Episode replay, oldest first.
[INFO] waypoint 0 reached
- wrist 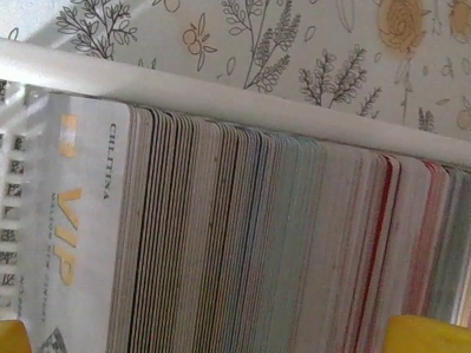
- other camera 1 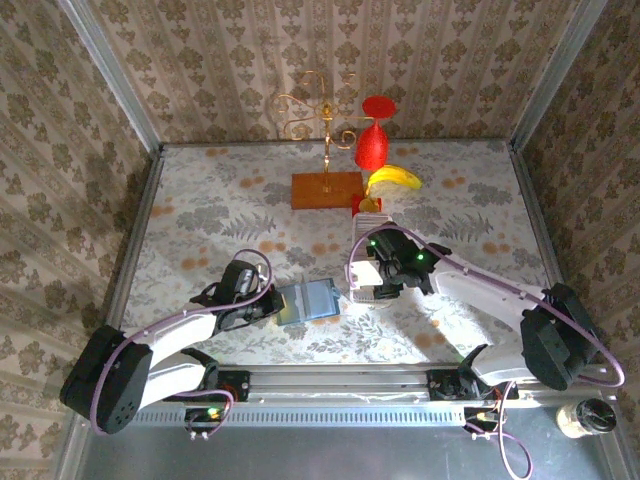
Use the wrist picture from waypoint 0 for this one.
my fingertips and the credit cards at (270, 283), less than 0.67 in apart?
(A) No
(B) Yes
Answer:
(A)
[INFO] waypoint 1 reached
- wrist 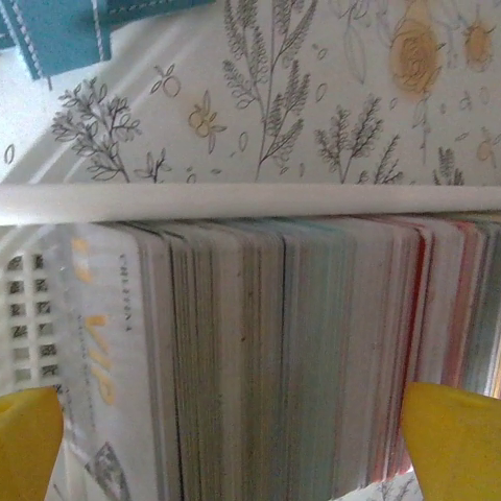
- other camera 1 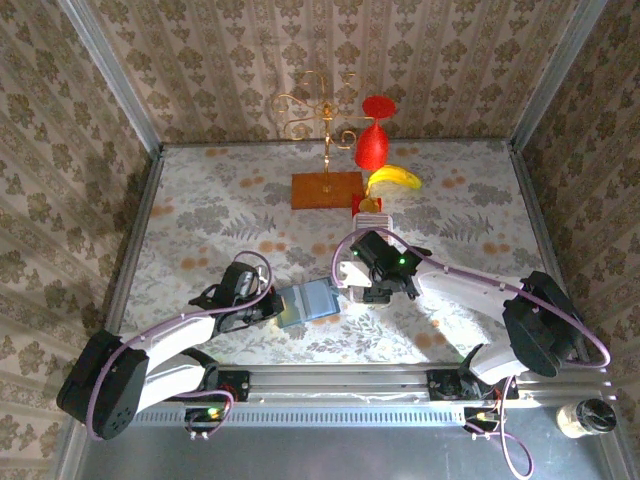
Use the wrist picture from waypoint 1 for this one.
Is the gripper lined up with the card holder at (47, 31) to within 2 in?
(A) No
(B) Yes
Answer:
(A)
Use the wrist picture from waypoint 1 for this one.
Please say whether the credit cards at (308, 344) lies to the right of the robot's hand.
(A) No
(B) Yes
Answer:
(B)
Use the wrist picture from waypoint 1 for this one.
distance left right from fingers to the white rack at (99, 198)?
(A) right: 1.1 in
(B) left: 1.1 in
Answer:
(B)
